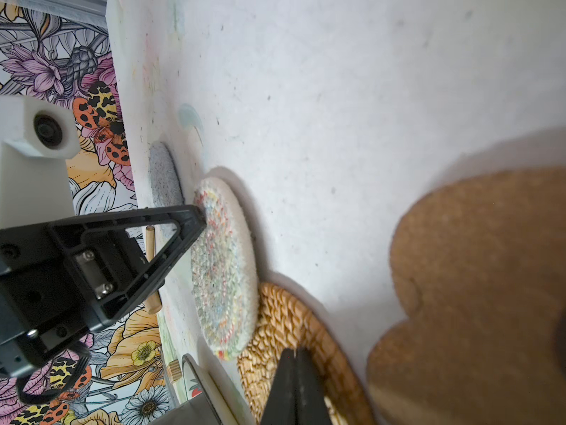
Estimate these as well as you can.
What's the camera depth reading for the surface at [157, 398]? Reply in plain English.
The picture puts the surface at [157, 398] at a depth of 67.7cm.
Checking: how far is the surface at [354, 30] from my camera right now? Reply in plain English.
The z-distance from the camera to the surface at [354, 30] is 6.3cm.
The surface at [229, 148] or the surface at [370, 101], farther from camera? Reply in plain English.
In this photo, of the surface at [229, 148] and the surface at [370, 101], the more distant one is the surface at [229, 148].
